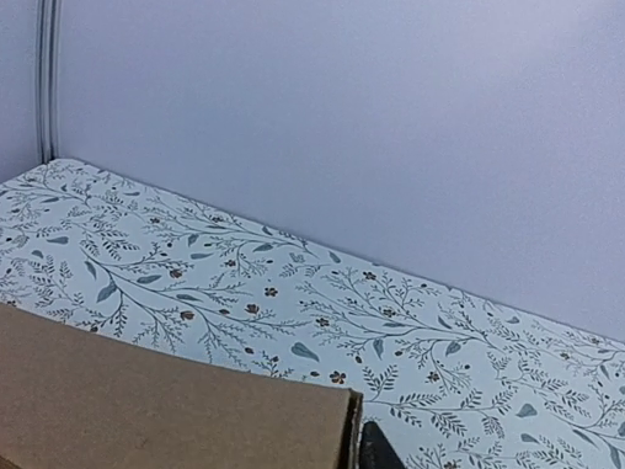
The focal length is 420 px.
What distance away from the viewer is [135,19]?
54.7cm

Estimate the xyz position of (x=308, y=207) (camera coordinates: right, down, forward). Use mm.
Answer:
(-6, -39, 599)

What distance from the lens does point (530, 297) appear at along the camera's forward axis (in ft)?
1.81

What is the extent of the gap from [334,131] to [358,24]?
0.14m

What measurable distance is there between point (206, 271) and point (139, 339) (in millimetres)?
137

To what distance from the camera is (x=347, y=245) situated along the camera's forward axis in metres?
0.61

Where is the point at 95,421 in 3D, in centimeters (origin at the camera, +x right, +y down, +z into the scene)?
(-4.7, 4.1, 7.7)

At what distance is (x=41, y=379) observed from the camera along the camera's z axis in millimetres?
86

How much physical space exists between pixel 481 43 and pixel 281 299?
1.273ft

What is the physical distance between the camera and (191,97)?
579 millimetres

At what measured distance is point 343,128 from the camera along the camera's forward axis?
0.53m

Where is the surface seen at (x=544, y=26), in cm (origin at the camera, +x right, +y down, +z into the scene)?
(27.5, -24.3, 40.1)

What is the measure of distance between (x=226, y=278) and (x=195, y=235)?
103 mm

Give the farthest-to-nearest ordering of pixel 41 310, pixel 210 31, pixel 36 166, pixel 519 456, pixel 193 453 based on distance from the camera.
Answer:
1. pixel 36 166
2. pixel 210 31
3. pixel 41 310
4. pixel 519 456
5. pixel 193 453

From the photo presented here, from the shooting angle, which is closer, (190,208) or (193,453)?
(193,453)

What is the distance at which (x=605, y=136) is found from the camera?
42.8cm

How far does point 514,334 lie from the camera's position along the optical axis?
509 mm

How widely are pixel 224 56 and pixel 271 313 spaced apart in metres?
0.35

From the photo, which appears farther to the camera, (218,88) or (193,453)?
(218,88)

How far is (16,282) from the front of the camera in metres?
0.40

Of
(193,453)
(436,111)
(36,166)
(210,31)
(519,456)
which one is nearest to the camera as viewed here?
(193,453)

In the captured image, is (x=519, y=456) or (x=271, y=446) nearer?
(x=271, y=446)

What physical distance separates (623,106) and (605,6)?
0.12m
